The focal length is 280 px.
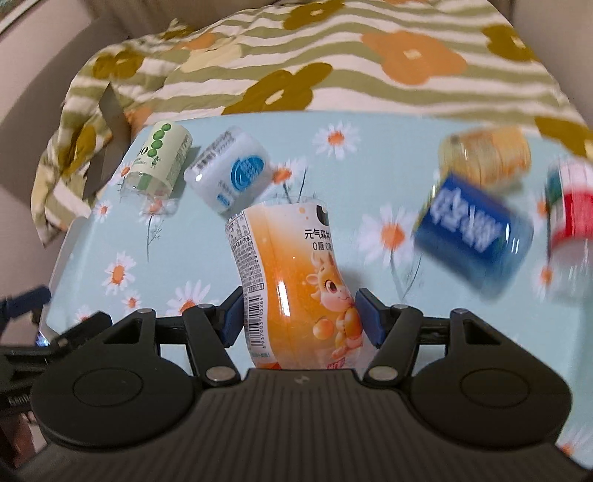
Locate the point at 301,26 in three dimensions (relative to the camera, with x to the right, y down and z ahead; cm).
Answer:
(0.4, -71.7, 77.7)

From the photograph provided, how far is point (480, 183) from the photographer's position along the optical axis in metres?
0.19

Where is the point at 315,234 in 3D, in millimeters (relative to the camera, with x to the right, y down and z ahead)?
(7, 2, 128)

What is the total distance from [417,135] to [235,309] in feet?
0.84

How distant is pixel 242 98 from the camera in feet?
2.21

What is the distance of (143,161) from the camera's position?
0.28 meters

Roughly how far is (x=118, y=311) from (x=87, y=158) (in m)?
0.86

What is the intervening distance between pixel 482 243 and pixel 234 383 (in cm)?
17.7

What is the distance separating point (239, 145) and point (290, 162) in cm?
6.4

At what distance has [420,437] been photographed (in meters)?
0.04

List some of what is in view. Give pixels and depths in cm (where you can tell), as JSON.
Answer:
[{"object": "blue-label cup", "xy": [473, 237], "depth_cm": 16.3}, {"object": "yellow cup", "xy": [484, 155], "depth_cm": 18.5}, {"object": "red-label cup", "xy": [570, 218]}, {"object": "orange cup", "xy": [297, 282], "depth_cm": 11.6}]

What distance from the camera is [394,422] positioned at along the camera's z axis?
41 millimetres

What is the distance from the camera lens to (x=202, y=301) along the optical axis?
0.829ft

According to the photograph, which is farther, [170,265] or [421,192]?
[170,265]

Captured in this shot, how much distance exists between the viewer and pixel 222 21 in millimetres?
969

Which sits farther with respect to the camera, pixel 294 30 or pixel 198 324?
pixel 294 30

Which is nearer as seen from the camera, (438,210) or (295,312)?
(295,312)

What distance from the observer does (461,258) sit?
17.6cm
